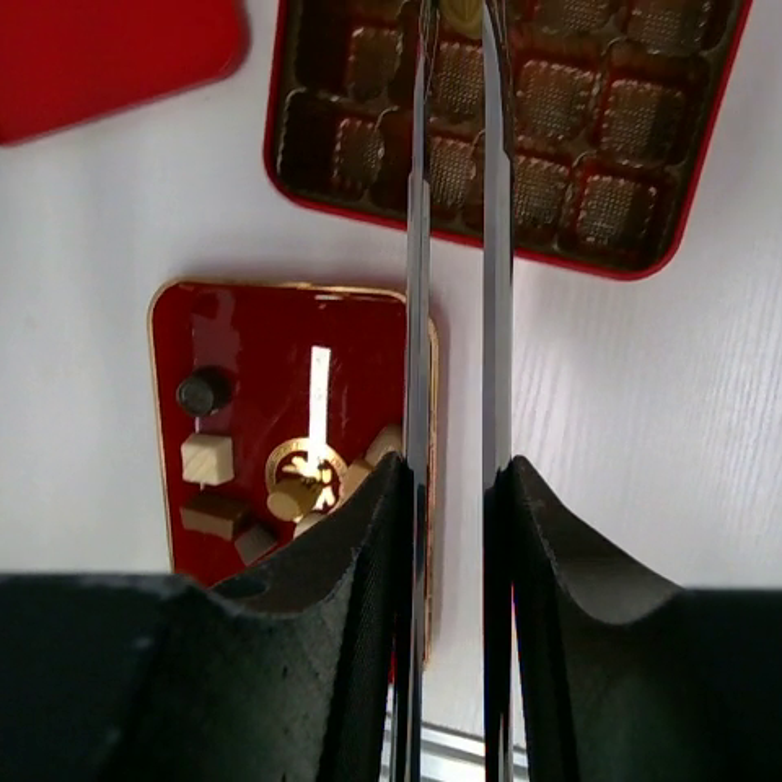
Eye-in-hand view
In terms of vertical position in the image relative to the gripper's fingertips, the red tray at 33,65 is further up.
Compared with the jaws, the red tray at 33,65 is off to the left.
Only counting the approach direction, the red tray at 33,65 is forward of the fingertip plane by 27 cm.
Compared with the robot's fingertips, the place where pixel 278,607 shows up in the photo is lower.
